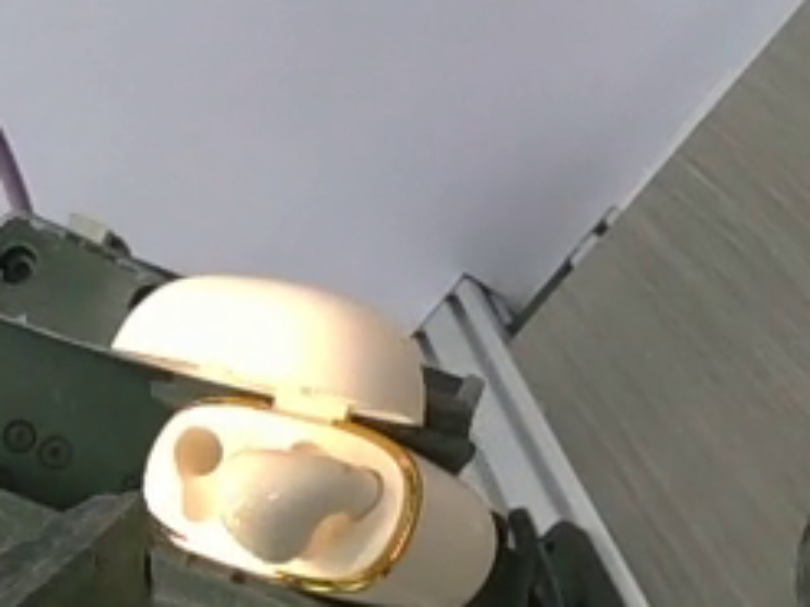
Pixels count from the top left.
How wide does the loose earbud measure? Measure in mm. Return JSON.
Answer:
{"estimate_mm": 17}
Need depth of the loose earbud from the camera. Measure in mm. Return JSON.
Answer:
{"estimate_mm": 161}
